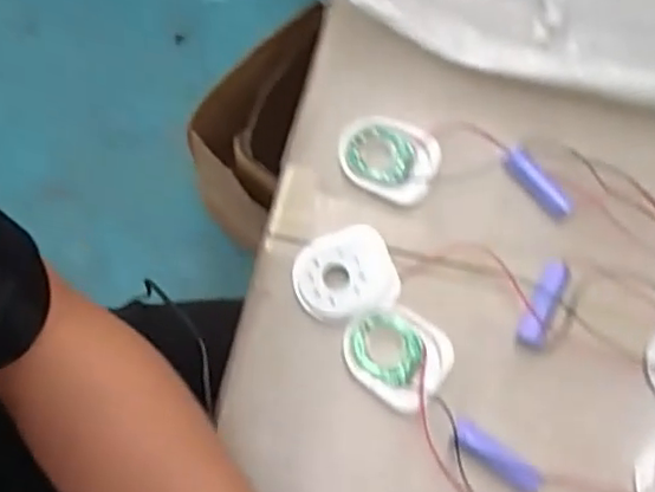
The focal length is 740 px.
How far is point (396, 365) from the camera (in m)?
0.400
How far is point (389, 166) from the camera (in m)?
0.439
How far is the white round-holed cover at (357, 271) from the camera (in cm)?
41.6
